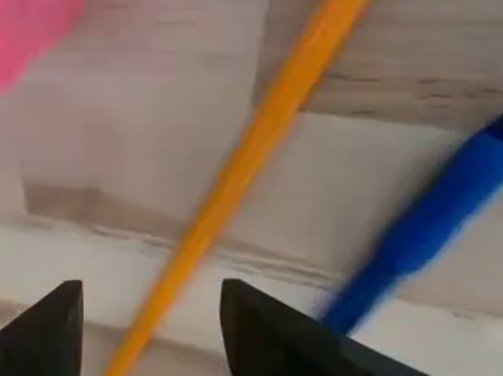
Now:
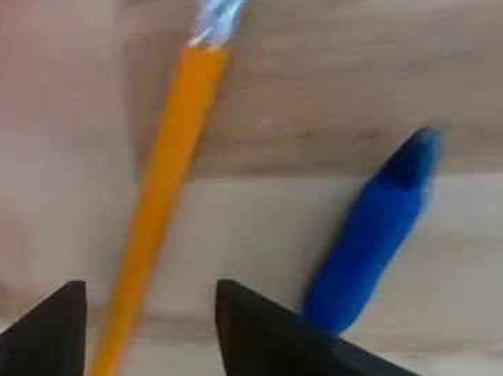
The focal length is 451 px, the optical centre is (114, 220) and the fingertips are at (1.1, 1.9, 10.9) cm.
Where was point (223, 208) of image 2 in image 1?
[327, 144]
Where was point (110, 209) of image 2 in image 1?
[214, 135]
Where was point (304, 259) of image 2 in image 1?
[389, 204]
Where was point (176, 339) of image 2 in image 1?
[247, 266]
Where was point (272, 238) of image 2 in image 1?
[365, 180]
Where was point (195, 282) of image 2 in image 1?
[279, 214]
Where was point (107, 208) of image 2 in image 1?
[211, 134]
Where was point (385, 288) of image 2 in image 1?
[460, 242]
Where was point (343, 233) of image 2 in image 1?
[435, 182]
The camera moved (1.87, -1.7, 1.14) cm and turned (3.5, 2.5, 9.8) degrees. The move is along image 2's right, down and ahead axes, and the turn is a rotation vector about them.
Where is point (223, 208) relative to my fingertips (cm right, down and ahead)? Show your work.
Same point in image 1: (327, 144)
Lens distortion: small
Without the rotation = (327, 144) rotated by (-3.5, -2.5, -9.8) degrees = (288, 141)
Disparity in y = 141 - 208 = -67 px
Pixels from centre = 141 - 220 = -79 px
Depth = (focal length * move down - pixels from centre * move ahead) / disparity = (451 * (-1.7) - (-79) * 1.14) / (-67) = (-766.7 - (-90.06)) / (-67) = -676.64 / (-67) = 10.1 cm
Right of the camera = (x - centre x) * depth / focal length = (223 - 114) * 10.1 / 451 = 2.4 cm
Down from the camera = (y - centre y) * depth / focal length = (208 - 220) * 10.1 / 451 = -0.3 cm
From the fingertips = (right, down, depth) - fingertips = (2.4, -0.3, 10.1) - (1.1, 1.9, 10.9) = (1.3, -2.2, -0.8) cm
Between the fingers? no
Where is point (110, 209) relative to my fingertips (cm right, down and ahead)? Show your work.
Same point in image 1: (214, 135)
Lens distortion: small
Without the rotation = (214, 135) rotated by (-3.5, -2.5, -9.8) degrees = (179, 150)
Disparity in x = 179 - 110 = 69 px
Pixels from centre = 179 - 114 = 65 px
Depth = (focal length * move right - pixels from centre * move ahead) / disparity = (451 * 1.87 - 65 * 1.14) / 69 = (843.37 - 74.1) / 69 = 769.27 / 69 = 11.1 cm
Right of the camera = (x - centre x) * depth / focal length = (110 - 114) * 11.1 / 451 = -0.1 cm
Down from the camera = (y - centre y) * depth / focal length = (209 - 220) * 11.1 / 451 = -0.3 cm
From the fingertips = (right, down, depth) - fingertips = (-0.1, -0.3, 11.1) - (1.1, 1.9, 10.9) = (-1.2, -2.2, 0.2) cm
Between the fingers? no
